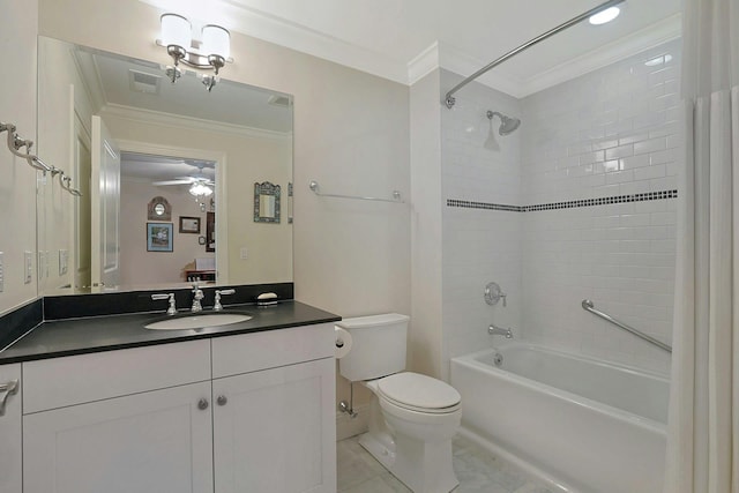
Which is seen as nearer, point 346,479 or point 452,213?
point 346,479

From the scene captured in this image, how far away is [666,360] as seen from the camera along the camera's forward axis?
2.06m

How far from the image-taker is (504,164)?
2713 millimetres

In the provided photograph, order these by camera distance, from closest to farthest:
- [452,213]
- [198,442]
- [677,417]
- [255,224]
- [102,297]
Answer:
[677,417] → [198,442] → [102,297] → [255,224] → [452,213]

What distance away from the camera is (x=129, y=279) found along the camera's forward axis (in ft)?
5.46

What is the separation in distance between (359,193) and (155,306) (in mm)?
1296

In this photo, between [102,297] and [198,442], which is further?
[102,297]

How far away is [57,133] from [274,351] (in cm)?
131

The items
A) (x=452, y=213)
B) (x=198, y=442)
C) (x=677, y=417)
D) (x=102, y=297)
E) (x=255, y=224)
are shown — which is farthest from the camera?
(x=452, y=213)

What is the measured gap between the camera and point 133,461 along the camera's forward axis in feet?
3.73

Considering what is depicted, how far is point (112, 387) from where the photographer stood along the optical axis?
3.62 feet

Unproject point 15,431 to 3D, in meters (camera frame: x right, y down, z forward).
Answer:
(-0.98, 0.51, 0.98)

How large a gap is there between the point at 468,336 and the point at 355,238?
3.44 feet

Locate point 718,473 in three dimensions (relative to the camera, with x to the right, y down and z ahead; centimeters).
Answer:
(90, 59, 91)

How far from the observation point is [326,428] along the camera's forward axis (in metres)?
1.50

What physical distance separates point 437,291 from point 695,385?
145 centimetres

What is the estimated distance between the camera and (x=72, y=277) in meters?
1.53

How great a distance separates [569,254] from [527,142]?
3.07 feet

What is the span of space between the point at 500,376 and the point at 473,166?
140 cm

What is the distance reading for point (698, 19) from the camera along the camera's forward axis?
100 cm

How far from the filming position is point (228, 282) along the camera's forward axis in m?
1.87

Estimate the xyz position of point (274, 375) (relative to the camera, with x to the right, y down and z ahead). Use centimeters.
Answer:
(-37, 51, 138)

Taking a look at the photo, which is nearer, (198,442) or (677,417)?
(677,417)
